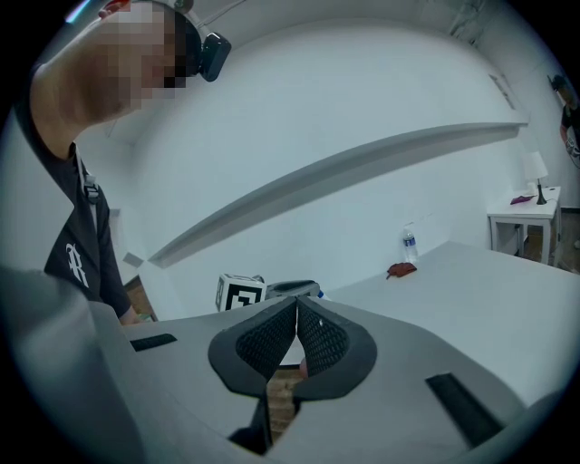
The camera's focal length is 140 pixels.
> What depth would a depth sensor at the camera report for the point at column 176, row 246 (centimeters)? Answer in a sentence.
The depth of the point at column 176, row 246 is 98.4 cm.
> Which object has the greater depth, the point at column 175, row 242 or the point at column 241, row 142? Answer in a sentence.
From the camera's viewpoint, the farther of the point at column 175, row 242 and the point at column 241, row 142 is the point at column 175, row 242.
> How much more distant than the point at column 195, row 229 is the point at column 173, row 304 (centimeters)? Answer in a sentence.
The distance from the camera to the point at column 173, row 304 exceeds that to the point at column 195, row 229 by 29.1 cm.
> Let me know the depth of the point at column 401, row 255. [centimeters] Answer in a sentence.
The range from the camera to the point at column 401, row 255 is 65.1 cm.
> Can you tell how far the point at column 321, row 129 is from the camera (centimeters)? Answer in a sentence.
The camera sees the point at column 321, row 129 at a depth of 54.9 cm.
